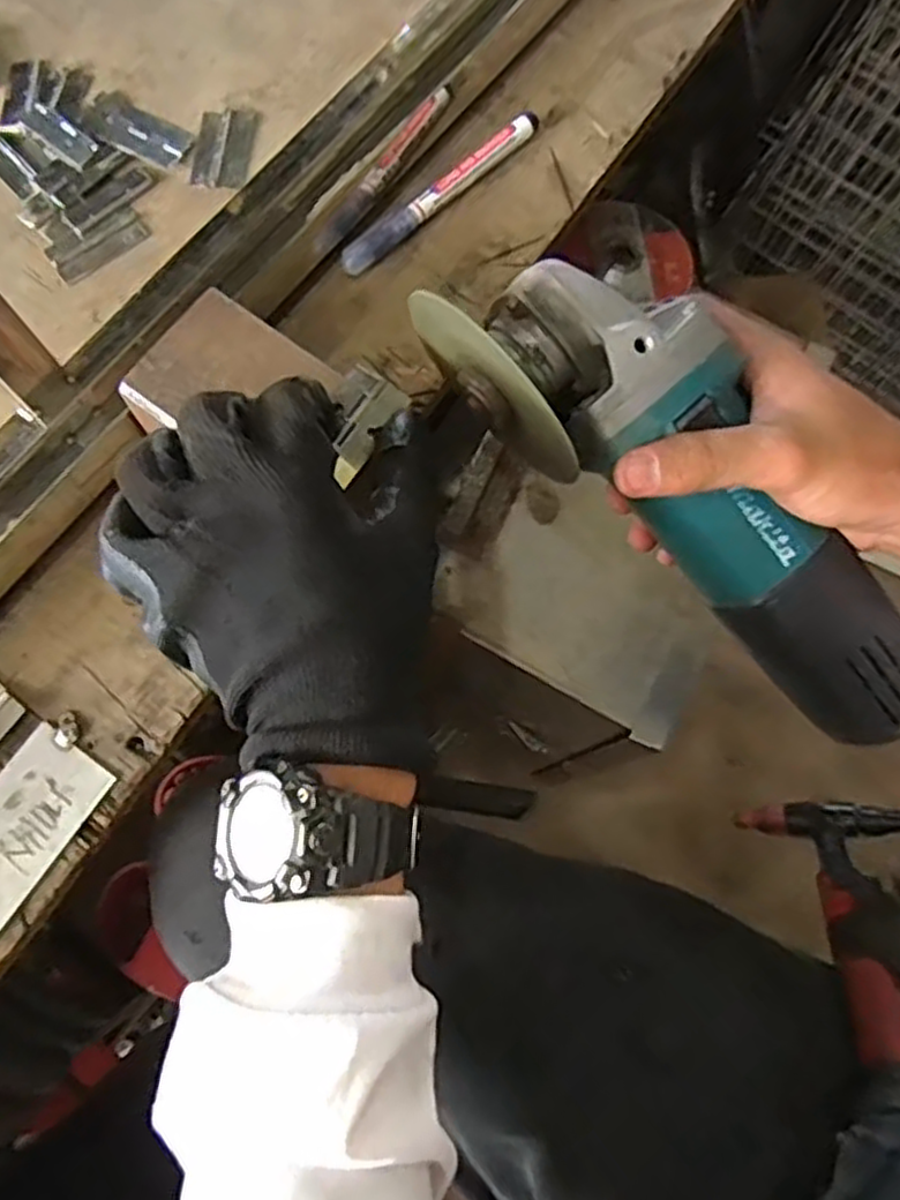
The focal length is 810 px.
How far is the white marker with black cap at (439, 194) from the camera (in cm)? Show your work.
Edge pixels: (343, 270), (534, 114)
Physical size: about 13.3 cm
Size in pixels = sqrt((534 - 343)^2 + (270 - 114)^2) = 247 px
Distance from the camera = focal length * physical size / size in pixels = 810 * 13.3 / 247 = 43.6 cm
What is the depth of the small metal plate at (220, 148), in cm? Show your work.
Edge pixels: (234, 108), (214, 188)
Physical size: about 4.6 cm
Size in pixels = sqrt((234 - 214)^2 + (188 - 108)^2) = 82 px
Distance from the camera = focal length * physical size / size in pixels = 810 * 4.6 / 82 = 45.4 cm
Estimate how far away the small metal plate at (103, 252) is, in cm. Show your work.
Edge pixels: (58, 274), (144, 220)
Physical size: about 5.5 cm
Size in pixels = sqrt((144 - 58)^2 + (274 - 220)^2) = 102 px
Distance from the camera = focal length * physical size / size in pixels = 810 * 5.5 / 102 = 43.7 cm
